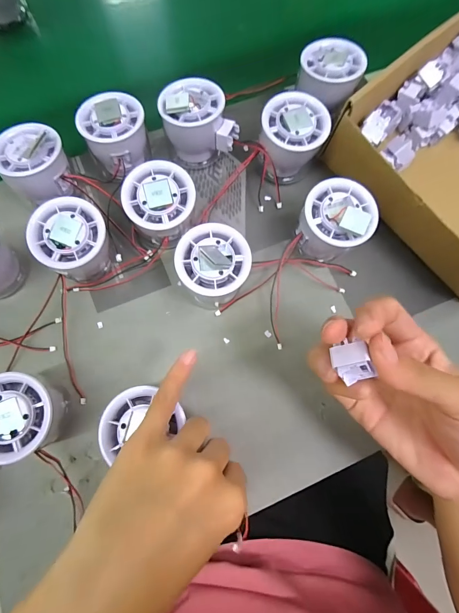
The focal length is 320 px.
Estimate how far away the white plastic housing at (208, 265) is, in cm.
27.0
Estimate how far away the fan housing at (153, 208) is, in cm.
28.1
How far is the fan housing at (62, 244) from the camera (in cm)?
27.2
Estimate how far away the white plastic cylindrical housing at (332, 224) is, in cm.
27.9
